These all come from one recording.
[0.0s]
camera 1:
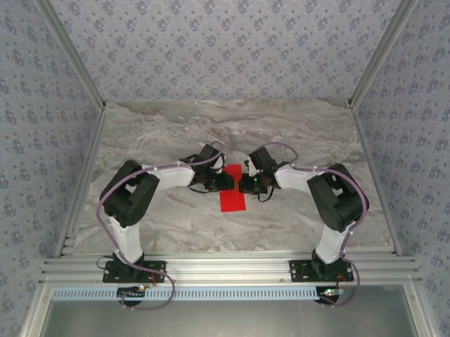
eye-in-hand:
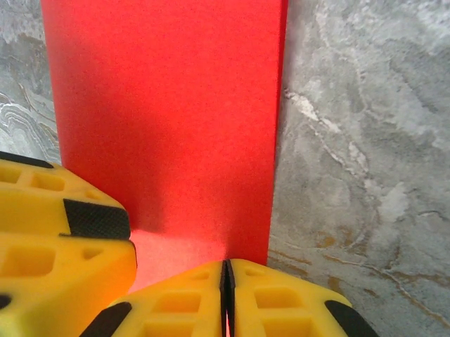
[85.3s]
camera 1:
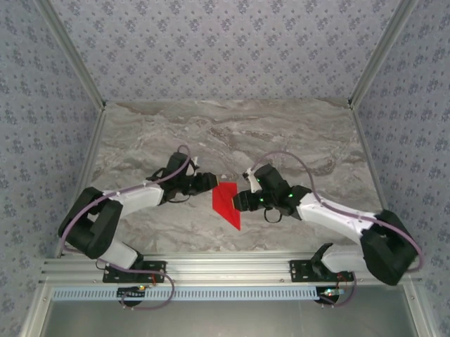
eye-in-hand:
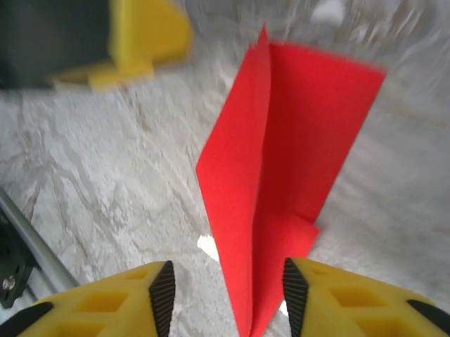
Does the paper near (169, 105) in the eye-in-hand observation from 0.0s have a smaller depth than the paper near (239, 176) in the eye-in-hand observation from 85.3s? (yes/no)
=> yes
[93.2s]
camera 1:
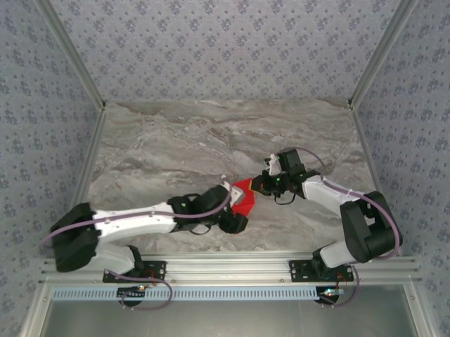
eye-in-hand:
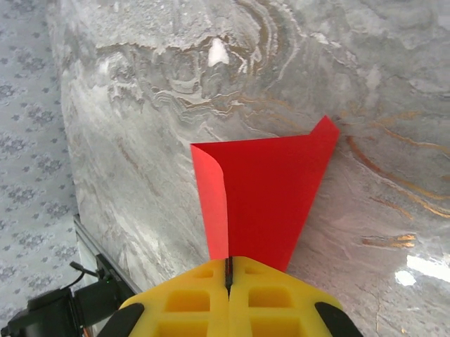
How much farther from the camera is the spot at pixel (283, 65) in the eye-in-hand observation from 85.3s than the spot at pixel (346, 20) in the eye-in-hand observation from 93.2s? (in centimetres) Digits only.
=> 6.6
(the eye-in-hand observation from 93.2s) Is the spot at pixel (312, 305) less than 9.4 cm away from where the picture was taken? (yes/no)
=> yes
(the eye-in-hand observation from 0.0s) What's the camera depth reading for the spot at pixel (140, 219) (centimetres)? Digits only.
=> 10.8
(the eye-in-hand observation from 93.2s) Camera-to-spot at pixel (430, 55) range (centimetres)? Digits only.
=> 9.9
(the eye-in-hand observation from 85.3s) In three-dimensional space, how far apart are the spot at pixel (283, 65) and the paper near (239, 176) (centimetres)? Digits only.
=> 8.1
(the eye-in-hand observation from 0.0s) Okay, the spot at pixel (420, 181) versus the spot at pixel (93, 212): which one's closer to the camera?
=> spot at pixel (420, 181)
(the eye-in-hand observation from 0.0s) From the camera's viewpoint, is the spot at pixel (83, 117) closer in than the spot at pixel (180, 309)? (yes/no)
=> no
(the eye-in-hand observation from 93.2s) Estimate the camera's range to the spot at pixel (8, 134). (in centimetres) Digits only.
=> 58.5
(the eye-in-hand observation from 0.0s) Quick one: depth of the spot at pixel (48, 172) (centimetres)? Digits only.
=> 10.0
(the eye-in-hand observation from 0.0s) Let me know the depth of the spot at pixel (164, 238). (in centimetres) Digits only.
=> 10.5
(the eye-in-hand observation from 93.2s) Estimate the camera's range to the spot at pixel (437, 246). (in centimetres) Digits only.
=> 10.8
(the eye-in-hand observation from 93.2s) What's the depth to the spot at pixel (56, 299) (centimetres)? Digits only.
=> 40.0
